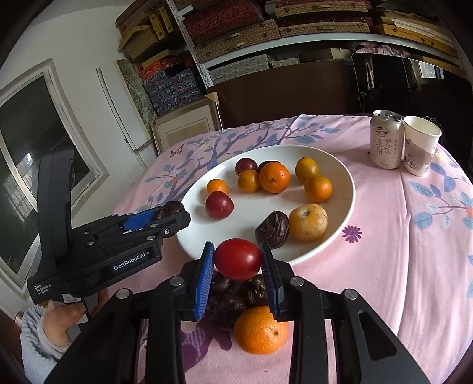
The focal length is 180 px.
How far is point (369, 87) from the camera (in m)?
0.61
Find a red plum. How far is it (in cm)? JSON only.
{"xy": [238, 259], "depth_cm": 10.6}
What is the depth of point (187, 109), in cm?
113.0
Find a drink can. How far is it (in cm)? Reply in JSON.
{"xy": [386, 139], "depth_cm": 19.9}
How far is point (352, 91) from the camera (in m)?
0.71
